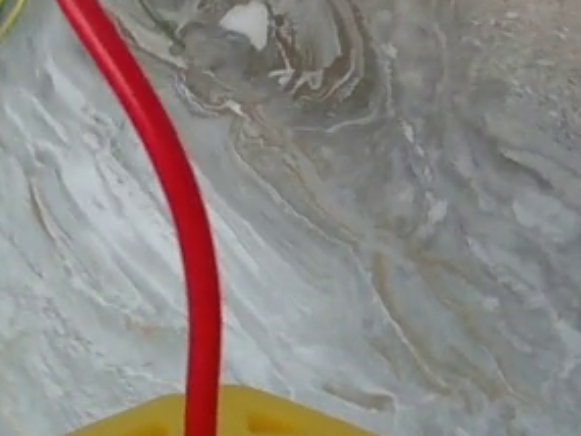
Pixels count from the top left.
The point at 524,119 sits 30.4 cm from the camera.
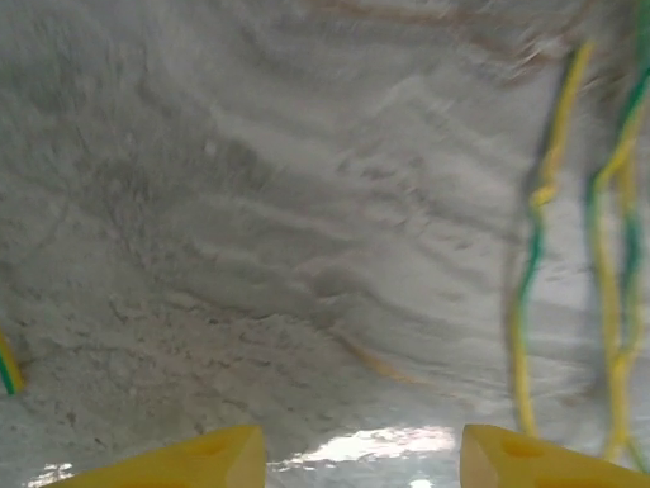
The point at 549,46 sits 11.8 cm from the camera.
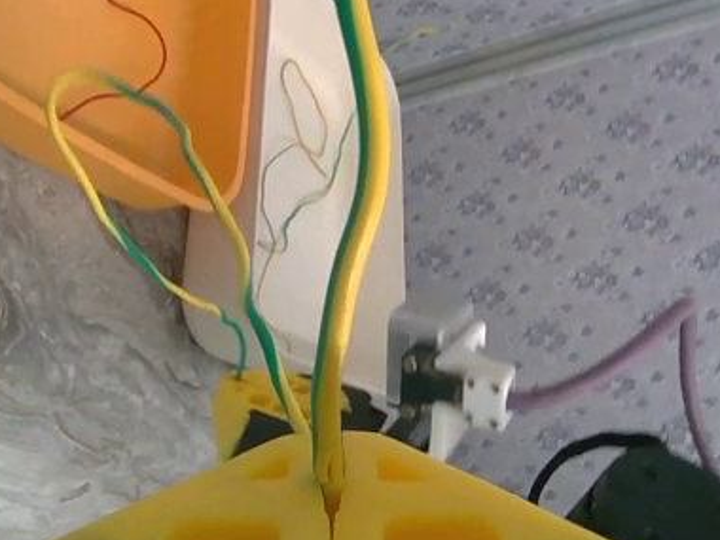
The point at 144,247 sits 53.2 cm from the camera.
